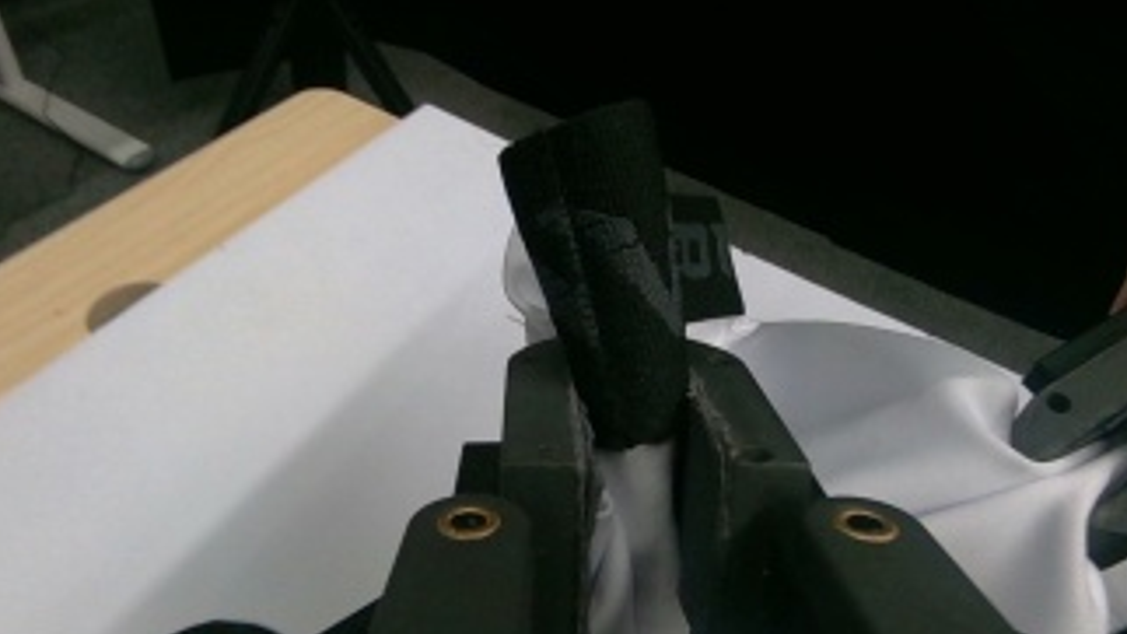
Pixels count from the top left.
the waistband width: 1.6 cm
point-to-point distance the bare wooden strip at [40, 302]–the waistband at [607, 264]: 42.3 cm
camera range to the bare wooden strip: 40.5 cm
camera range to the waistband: 8.9 cm
